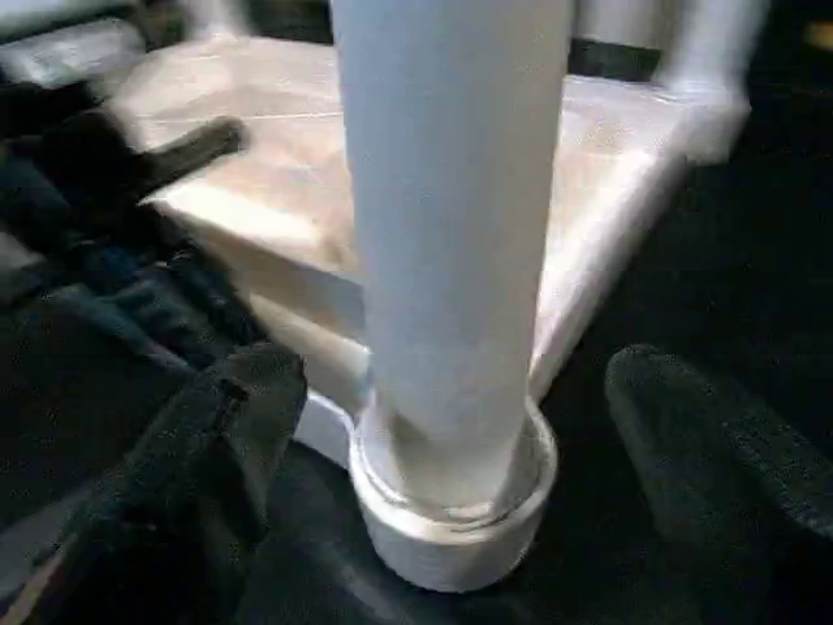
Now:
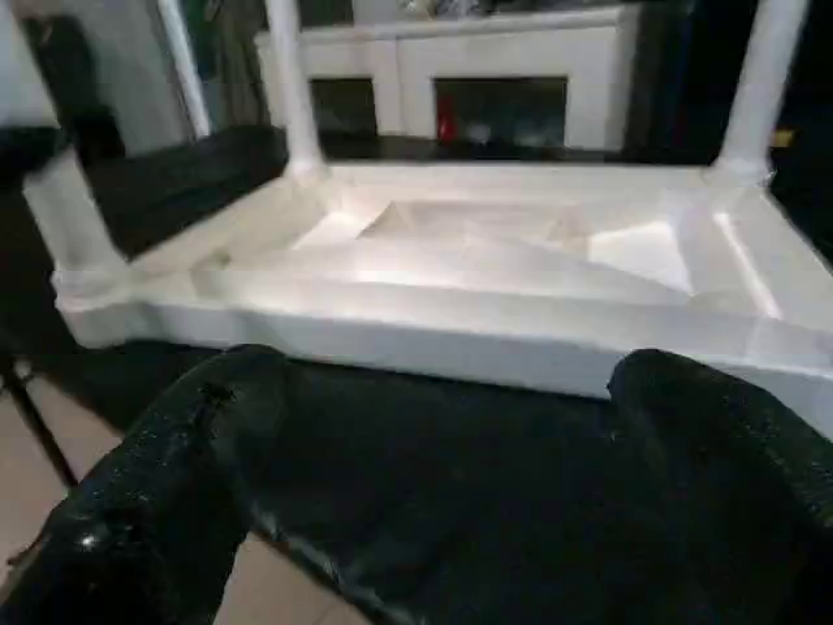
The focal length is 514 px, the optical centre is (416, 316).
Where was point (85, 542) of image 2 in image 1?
on the gripper
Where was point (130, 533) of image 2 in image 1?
on the gripper
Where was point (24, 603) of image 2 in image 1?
on the gripper
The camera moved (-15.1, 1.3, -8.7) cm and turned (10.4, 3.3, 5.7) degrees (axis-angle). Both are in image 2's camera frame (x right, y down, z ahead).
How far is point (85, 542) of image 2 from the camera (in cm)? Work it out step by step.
Same point in image 1: it moves with the camera, so can't triangulate
Depth ≈ 5.4 cm
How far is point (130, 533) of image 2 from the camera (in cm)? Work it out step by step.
Same point in image 1: it moves with the camera, so can't triangulate
Depth ≈ 5.6 cm
